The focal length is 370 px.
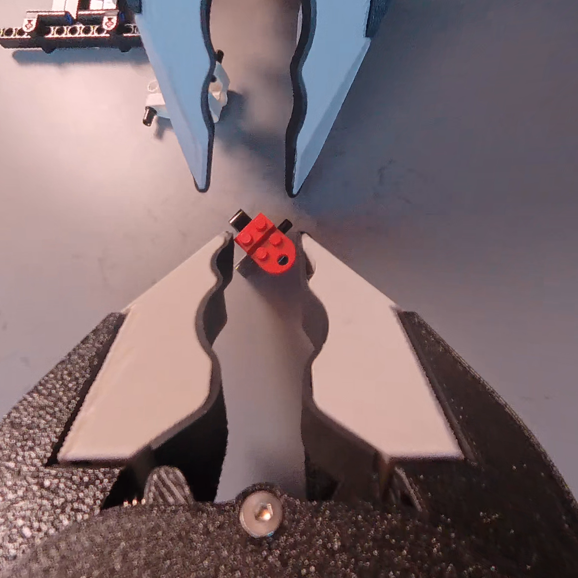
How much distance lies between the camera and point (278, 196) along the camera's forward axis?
0.18m

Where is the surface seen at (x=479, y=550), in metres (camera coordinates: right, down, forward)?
(0.025, 0.034, 0.051)

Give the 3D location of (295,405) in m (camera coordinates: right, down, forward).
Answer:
(0.002, 0.048, 0.156)

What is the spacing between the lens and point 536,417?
0.487ft

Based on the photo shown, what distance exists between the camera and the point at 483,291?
0.527 ft

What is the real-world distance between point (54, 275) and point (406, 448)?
0.18 meters

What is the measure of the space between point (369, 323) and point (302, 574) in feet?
0.19

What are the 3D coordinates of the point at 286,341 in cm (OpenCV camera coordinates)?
(-0.2, 2.2, 16.2)

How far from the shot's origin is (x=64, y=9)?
20.2 centimetres

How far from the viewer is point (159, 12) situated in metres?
0.11

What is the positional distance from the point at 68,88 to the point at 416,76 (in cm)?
19.0

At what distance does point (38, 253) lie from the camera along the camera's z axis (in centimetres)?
18.0

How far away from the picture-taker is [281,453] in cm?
15.2

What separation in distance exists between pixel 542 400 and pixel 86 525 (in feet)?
0.52

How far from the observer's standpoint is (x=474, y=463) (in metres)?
0.07

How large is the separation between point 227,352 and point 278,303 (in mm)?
31

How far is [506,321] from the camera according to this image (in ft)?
0.52
